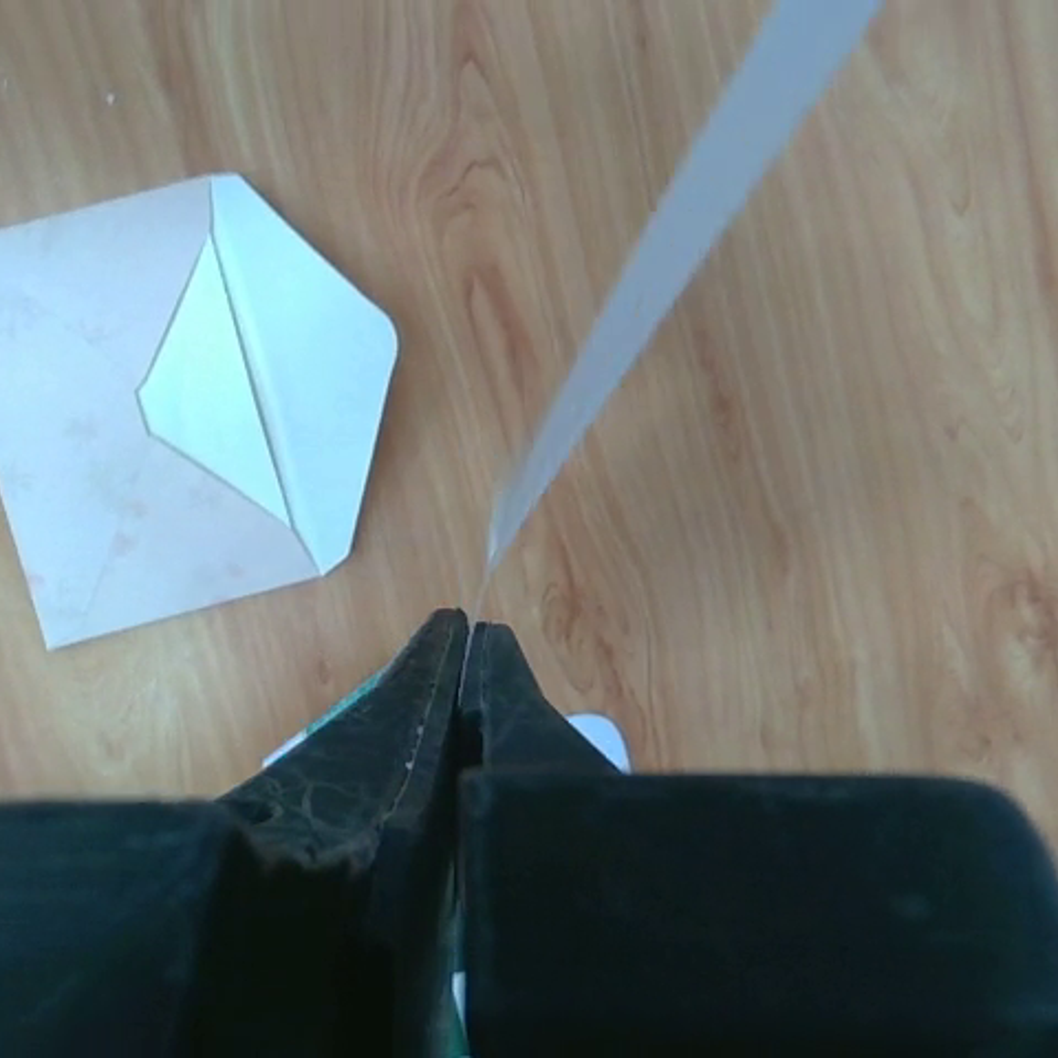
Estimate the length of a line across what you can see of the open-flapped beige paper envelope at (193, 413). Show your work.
Physical size ≈ 16.0 cm
Edges: (134, 197), (243, 594)
Size in pixels = √((243 - 134)² + (594 - 197)²) = 412 px
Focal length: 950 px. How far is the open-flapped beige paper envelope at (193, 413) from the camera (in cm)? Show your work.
Distance from the camera = focal length × physical size / size in pixels = 950 × 16.0 / 412 = 36.9 cm
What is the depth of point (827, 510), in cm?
38.7
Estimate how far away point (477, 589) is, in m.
0.382
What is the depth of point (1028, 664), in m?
0.396
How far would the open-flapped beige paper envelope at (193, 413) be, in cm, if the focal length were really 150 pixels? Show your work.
Distance from the camera = focal length × physical size / size in pixels = 150 × 16.0 / 412 = 5.8 cm
